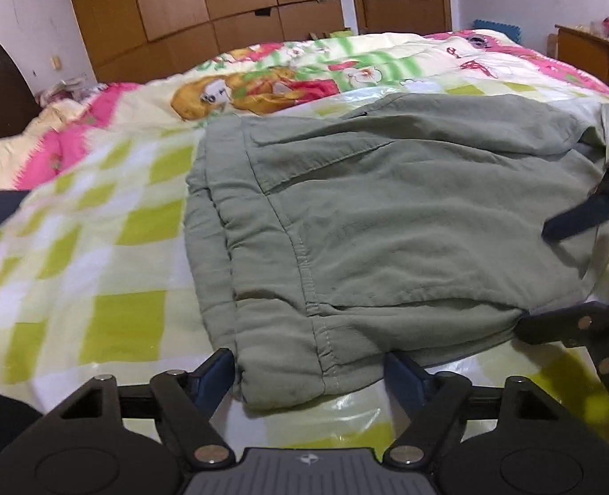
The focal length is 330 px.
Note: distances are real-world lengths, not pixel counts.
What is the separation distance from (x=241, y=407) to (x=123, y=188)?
0.28 meters

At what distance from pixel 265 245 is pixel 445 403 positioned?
0.14 meters

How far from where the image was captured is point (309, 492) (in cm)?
4.5

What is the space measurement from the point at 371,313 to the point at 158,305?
0.12 metres

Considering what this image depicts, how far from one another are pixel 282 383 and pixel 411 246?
0.320 feet

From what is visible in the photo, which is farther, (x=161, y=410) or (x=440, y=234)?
(x=440, y=234)

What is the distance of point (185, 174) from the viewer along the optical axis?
0.939ft

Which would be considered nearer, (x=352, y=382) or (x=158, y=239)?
(x=352, y=382)

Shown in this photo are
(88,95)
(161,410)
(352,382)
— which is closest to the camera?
(161,410)

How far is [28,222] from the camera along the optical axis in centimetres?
34.9

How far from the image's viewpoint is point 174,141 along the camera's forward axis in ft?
1.13

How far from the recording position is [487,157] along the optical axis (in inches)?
8.42

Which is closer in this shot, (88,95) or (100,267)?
(100,267)

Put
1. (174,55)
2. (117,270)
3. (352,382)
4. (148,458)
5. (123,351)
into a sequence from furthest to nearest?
(174,55) → (117,270) → (123,351) → (352,382) → (148,458)

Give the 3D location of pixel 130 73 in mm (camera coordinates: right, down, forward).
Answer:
(-1095, -1125, 1684)

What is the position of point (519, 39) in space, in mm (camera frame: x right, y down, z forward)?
(1512, -1541, 1654)

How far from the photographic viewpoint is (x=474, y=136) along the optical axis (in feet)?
0.76

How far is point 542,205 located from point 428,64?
35.8 centimetres

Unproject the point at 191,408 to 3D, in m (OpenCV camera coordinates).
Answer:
(-0.029, 0.041, 0.074)

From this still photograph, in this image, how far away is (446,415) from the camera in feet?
0.23

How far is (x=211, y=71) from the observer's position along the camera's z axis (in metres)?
0.59

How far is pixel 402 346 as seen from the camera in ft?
0.45
